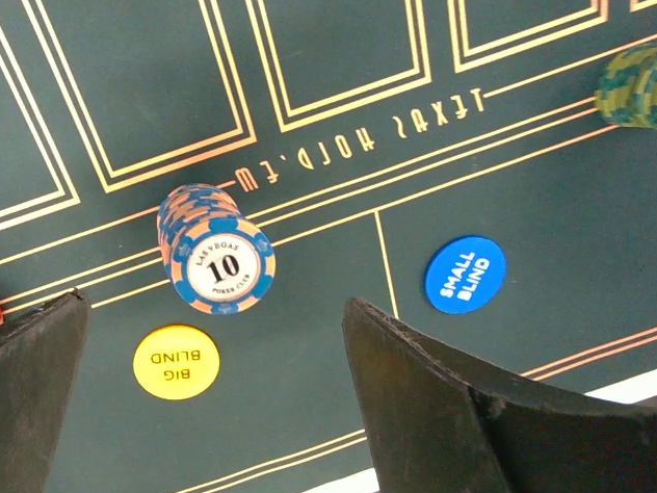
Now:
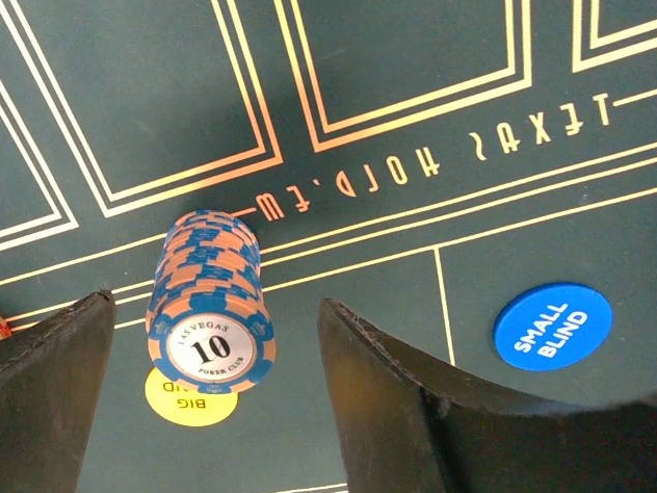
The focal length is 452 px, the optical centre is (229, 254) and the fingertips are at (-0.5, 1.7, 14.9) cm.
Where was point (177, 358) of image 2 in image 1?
[195, 279]
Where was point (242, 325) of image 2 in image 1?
[249, 243]
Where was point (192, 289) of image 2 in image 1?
[209, 217]
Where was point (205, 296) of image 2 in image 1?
[220, 219]
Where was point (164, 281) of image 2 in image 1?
[179, 220]
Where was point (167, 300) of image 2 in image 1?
[187, 228]
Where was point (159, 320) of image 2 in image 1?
[183, 243]
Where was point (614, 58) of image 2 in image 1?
[481, 63]
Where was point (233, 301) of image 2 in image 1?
[242, 221]
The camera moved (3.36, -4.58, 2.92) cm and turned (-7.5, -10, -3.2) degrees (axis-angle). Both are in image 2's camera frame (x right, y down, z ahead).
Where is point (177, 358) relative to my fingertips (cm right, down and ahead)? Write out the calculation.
Same point in image 1: (195, 279)
Lens distortion: small
Without the rotation = (195, 279) rotated by (7.5, 10, 3.2) degrees = (274, 220)
Shift in y = 220 − 358 = -138 px
Pixels from centre = 220 − 254 = -34 px
Depth = (focal length × move down − pixels from centre × move ahead) / shift = (452 × (-4.58) − (-34) × 2.92) / (-138) = (-2070.16 − (-99.28)) / (-138) = -1970.88 / (-138) = 14.3 cm
Right of the camera = (x − centre x) × depth / focal length = (177 − 229) × 14.3 / 452 = -1.6 cm
Down from the camera = (y − centre y) × depth / focal length = (358 − 254) × 14.3 / 452 = 3.3 cm
Offset = (right, down, depth) − fingertips = (-1.6, 3.3, 14.3) − (-0.5, 1.7, 14.9) = (-1.1, 1.6, -0.6) cm
Between the fingers? yes
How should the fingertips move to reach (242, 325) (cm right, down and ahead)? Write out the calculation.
Same point in image 1: (249, 243)
Lens distortion: small
Without the rotation = (249, 243) rotated by (7.5, 10, 3.2) degrees = (333, 186)
Shift in y = 186 − 325 = -139 px
Pixels from centre = 186 − 254 = -68 px
Depth = (focal length × move down − pixels from centre × move ahead) / shift = (452 × (-4.58) − (-68) × 2.92) / (-139) = (-2070.16 − (-198.56)) / (-139) = -1871.6 / (-139) = 13.5 cm
Right of the camera = (x − centre x) × depth / focal length = (242 − 229) × 13.5 / 452 = 0.4 cm
Down from the camera = (y − centre y) × depth / focal length = (325 − 254) × 13.5 / 452 = 2.1 cm
Offset = (right, down, depth) − fingertips = (0.4, 2.1, 13.5) − (-0.5, 1.7, 14.9) = (0.9, 0.4, -1.4) cm
Between the fingers? yes
